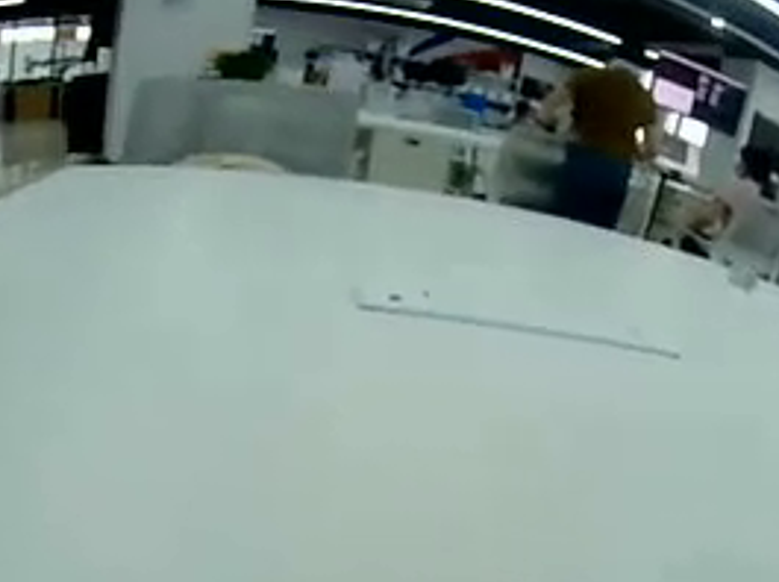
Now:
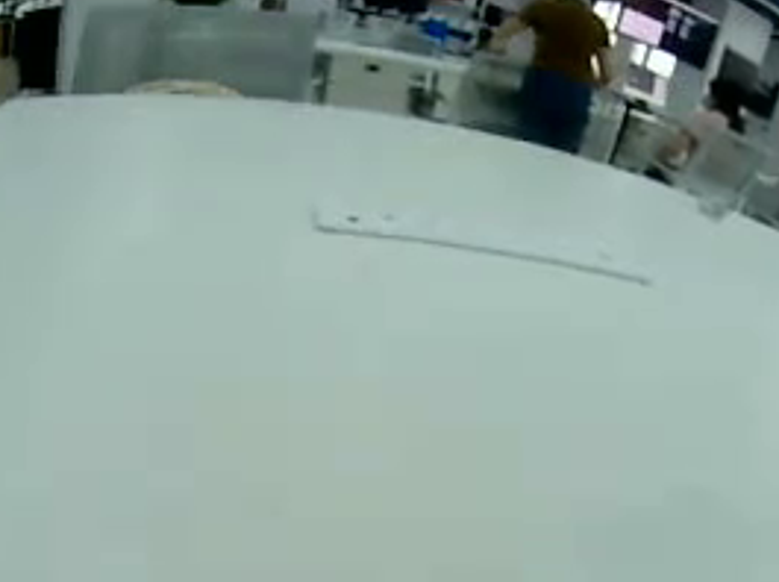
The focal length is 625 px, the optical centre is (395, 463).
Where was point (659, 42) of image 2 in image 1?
[691, 110]
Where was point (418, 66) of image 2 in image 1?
[458, 140]
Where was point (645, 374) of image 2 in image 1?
[676, 443]
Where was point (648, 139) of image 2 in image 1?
[682, 209]
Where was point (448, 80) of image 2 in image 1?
[486, 154]
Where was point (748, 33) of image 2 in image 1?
[776, 96]
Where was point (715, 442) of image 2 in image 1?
[744, 506]
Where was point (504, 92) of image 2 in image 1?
[542, 166]
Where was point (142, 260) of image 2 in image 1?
[196, 330]
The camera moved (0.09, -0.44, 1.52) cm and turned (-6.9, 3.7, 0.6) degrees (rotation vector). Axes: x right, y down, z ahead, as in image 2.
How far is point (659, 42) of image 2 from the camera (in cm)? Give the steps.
In image 1: (691, 110)
Lens distortion: too large to triangulate
Estimated depth ≈ 427.6 cm
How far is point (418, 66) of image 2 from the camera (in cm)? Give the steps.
In image 1: (458, 140)
Lens distortion: too large to triangulate
Estimated depth ≈ 306.0 cm
